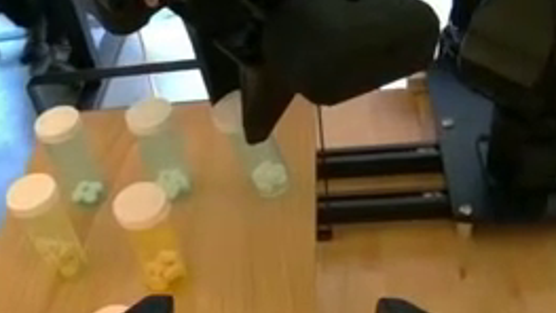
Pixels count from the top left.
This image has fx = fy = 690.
Query: If I'm looking through this camera, how far away is the surface at (514, 119) (centimetres)? Format: JSON
Result: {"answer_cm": 52.0}
Query: The surface at (28, 94) is how far from the camera (centimetres)? Format: JSON
Result: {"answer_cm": 239.2}
Query: For the surface at (13, 64) and the surface at (400, 26), which is farther from the camera? Format: JSON
Result: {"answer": "surface at (13, 64)"}
Query: Next: depth of the surface at (252, 94) minus depth of the surface at (132, 15). Report lengths in centimetres. Format: JSON
Result: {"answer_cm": 6.8}
Query: What's the camera's distance to the surface at (3, 45) (centimetres)? Format: JSON
Result: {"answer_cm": 270.4}
Query: Work out how far the surface at (28, 94) is from the surface at (400, 26). Report lengths in centimetres. Format: JSON
Result: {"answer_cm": 231.4}
